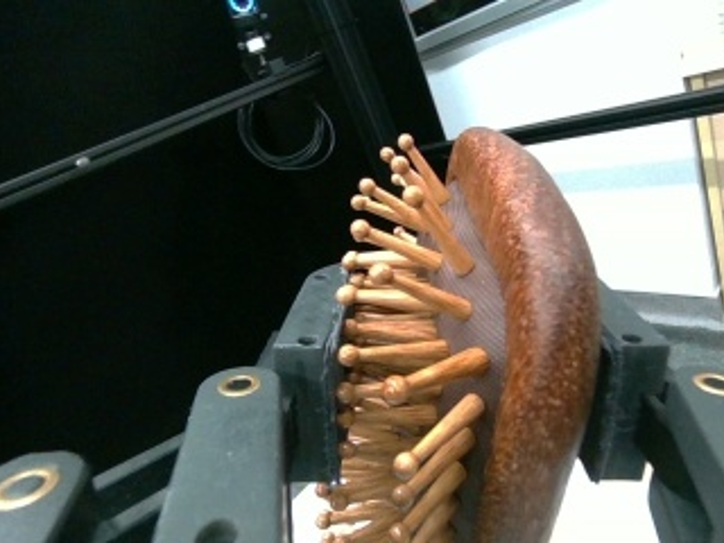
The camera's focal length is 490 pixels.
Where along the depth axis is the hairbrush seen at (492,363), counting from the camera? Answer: 0.08 m.
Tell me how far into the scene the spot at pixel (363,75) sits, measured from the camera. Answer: 1.32 m.
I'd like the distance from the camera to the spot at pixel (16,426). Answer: 1.08 m.
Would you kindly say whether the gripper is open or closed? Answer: Closed around an object
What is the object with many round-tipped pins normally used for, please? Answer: It is normally used for brushing and detangling hair.
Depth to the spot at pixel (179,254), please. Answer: 1.25 m.
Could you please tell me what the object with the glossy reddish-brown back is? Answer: A wooden hairbrush
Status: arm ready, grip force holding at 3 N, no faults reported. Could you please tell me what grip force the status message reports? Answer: 3 N
